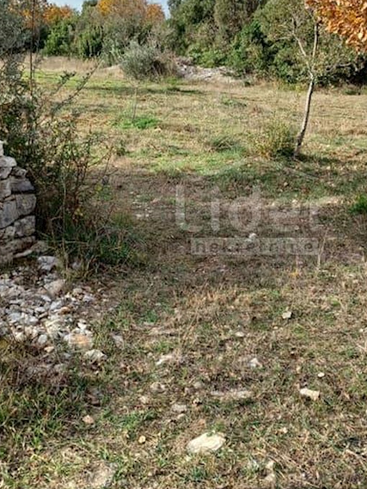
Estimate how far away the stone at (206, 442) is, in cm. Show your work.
Endpoints: (186, 447), (225, 441)
True size ≈ 18.5 cm
Size in the image = √((225 - 186)² + (447 - 441)²) = 39 px
Focal length ≈ 520 px
Depth = focal length × true size / size in the image = 520 × 18.5 / 39 = 246.7 cm
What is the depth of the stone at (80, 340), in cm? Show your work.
Endpoints: (65, 340), (93, 340)
True size ≈ 17.1 cm
Size in the image = 93 - 65 = 28 px
Depth = focal length × true size / size in the image = 520 × 17.1 / 28 = 317.6 cm
